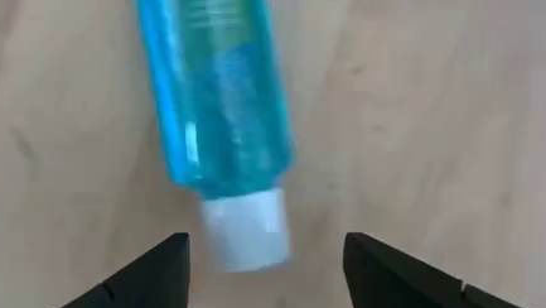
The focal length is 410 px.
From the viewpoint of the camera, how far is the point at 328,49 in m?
0.130

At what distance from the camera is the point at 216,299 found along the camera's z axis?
121mm

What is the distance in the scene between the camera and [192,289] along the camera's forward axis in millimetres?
120

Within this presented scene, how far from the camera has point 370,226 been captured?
13.2 centimetres

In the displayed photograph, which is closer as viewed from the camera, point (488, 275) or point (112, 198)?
point (112, 198)

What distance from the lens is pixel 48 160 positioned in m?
0.113

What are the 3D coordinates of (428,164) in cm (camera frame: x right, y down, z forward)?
(4.9, 0.4, 13.6)

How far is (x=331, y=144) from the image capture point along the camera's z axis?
13.0 centimetres

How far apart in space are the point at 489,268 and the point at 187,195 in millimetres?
102

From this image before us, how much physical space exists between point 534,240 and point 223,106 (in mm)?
115

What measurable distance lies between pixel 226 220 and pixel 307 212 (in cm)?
3.4

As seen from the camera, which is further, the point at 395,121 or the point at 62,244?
the point at 395,121

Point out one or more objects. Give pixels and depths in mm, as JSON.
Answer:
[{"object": "teal tube", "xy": [211, 70], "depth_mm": 97}]

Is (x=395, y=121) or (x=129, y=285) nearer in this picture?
(x=129, y=285)

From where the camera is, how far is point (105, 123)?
11.6 cm

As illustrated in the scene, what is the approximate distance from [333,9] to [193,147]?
66mm

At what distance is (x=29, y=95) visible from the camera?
0.112 m

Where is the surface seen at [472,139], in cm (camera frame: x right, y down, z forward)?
(6.3, -0.4, 13.9)
